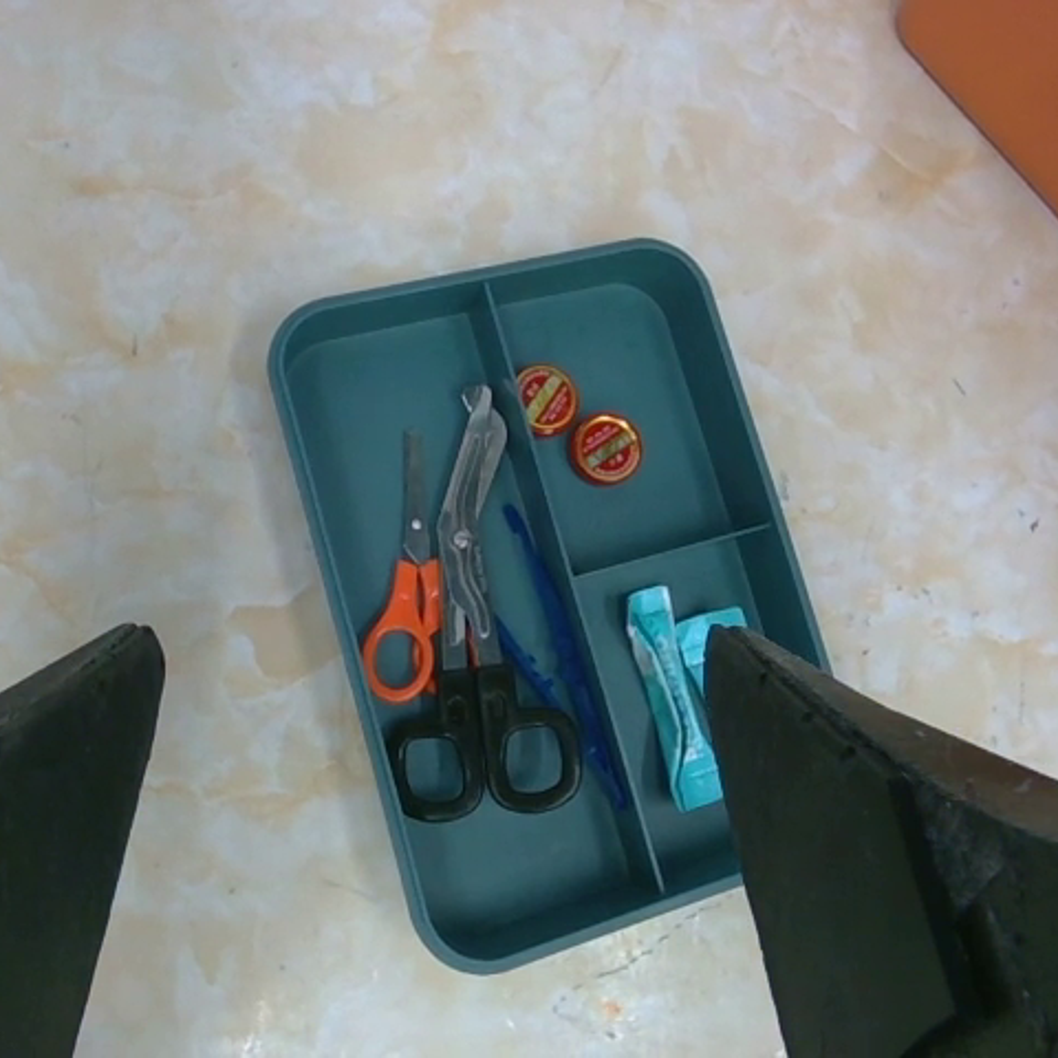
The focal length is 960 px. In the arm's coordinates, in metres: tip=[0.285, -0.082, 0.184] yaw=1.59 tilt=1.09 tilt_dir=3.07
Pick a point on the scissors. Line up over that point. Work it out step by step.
Scissors: pixel (408, 618)
Spot straight below the gripper: (347, 693)
Error right in the picture ~ 0.021 m
Error up in the picture ~ 0.025 m
Picture right, in the arm's axes = (cos(yaw), sin(yaw)) = (cos(1.59), sin(1.59)) = (-0.019, 1.000)
Picture up, in the arm's axes = (-sin(yaw), cos(yaw)) = (-1.000, -0.019)
Move = error right * picture right + error up * picture up = 0.021 * (-0.019, 1.000) + 0.025 * (-1.000, -0.019) = (-0.025, 0.021) m
Target = tip + move = (0.285, -0.082) + (-0.025, 0.021) = (0.260, -0.061) m
Distance to move = sqrt((-0.025)**2 + 0.021**2) = 0.033 m
Lined up before moving (within 0.02 m)? 0.033 >= 0.02, so no
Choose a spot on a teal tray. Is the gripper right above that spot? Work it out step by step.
Teal tray: pixel (525, 882)
Spot straight below the gripper: (347, 693)
Error right in the picture ~ 0.062 m
Error up in the picture ~ -0.061 m
Picture right, in the arm's axes = (cos(yaw), sin(yaw)) = (cos(1.59), sin(1.59)) = (-0.019, 1.000)
Picture up, in the arm's axes = (-sin(yaw), cos(yaw)) = (-1.000, -0.019)
Move = error right * picture right + error up * picture up = 0.062 * (-0.019, 1.000) + (-0.061) * (-1.000, -0.019) = (0.060, 0.063) m
Target = tip + move = (0.285, -0.082) + (0.060, 0.063) = (0.345, -0.019) m
Distance to move = sqrt(0.060**2 + 0.063**2) = 0.087 m
Lined up (within 0.02 m)? 0.087 >= 0.02, so no
